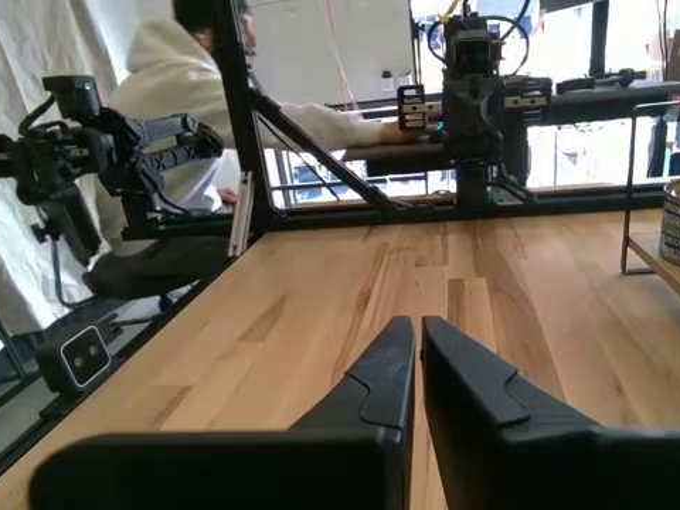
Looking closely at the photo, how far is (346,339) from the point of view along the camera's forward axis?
45.1 centimetres

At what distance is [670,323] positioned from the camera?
0.390 meters

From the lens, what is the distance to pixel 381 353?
0.083m

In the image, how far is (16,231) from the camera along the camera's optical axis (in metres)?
1.835

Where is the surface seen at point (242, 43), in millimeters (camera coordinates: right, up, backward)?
(-146, 322, -712)

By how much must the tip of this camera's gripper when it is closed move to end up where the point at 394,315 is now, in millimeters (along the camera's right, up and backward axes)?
(38, -44, -374)

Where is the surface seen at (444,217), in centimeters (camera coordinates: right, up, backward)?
(17.2, 6.2, -74.5)

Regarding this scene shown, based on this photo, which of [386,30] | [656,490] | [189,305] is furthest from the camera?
[386,30]

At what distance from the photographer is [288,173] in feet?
2.762

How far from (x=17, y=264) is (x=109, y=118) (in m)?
1.443

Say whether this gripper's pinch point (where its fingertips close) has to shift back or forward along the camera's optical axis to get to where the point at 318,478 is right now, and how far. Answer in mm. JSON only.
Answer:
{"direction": "back", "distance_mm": 72}

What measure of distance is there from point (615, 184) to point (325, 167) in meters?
0.479

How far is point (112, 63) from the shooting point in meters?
2.273

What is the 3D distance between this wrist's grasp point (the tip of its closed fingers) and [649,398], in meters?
0.303

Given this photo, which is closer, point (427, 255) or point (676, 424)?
point (676, 424)

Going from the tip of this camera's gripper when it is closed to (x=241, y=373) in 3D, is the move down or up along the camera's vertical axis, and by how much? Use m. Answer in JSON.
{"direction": "down", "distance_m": 0.088}

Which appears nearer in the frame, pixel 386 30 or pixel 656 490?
pixel 656 490

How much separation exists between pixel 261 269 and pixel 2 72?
1.788 metres

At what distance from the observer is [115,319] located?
0.570 m

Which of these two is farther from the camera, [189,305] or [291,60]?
[291,60]

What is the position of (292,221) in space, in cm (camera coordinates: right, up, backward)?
(-8.0, 5.8, -80.8)

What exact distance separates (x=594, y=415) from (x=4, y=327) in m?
2.141

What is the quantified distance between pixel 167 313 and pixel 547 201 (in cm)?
56.9

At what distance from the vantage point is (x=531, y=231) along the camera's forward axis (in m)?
0.649

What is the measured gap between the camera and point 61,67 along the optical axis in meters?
2.062

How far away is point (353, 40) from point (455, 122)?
8.366 ft

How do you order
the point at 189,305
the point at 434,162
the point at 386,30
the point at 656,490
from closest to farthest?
the point at 656,490
the point at 189,305
the point at 434,162
the point at 386,30
